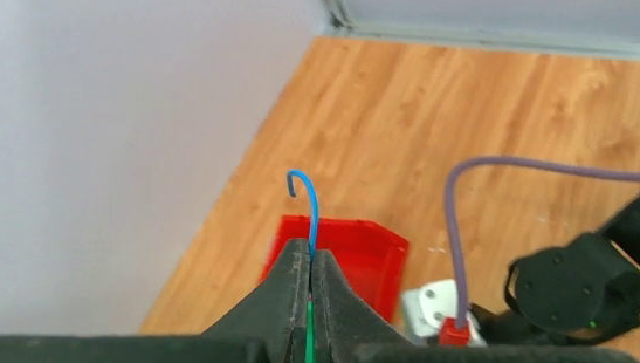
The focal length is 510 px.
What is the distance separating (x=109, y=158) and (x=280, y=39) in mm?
412

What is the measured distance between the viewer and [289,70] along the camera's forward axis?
1010 millimetres

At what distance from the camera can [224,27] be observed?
2.772 ft

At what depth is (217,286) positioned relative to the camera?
2.660ft

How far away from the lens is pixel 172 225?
0.837 m

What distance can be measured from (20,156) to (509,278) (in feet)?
1.873

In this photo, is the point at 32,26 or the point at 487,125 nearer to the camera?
the point at 32,26

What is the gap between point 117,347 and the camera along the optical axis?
34mm

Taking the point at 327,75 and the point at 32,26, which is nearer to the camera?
the point at 32,26

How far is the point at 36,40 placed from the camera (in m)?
0.601

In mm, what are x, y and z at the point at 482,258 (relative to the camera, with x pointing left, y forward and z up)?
(-217, 677, -103)

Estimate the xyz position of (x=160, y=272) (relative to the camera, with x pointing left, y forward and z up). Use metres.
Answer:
(0.267, 0.839, -0.152)

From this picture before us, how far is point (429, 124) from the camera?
0.827 metres

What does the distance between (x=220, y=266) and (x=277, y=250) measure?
5.83 inches

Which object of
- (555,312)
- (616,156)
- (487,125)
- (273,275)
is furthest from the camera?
(487,125)

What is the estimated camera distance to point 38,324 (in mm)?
673

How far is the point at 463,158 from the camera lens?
2.538 feet

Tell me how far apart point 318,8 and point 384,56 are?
200 millimetres

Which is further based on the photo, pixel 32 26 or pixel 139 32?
pixel 139 32

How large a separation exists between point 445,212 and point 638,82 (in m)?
0.343

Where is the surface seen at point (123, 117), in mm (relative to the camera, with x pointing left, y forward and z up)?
(282, 721, 91)

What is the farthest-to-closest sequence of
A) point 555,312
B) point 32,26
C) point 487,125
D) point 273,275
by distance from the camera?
point 487,125, point 32,26, point 555,312, point 273,275

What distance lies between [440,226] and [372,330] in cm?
66.3
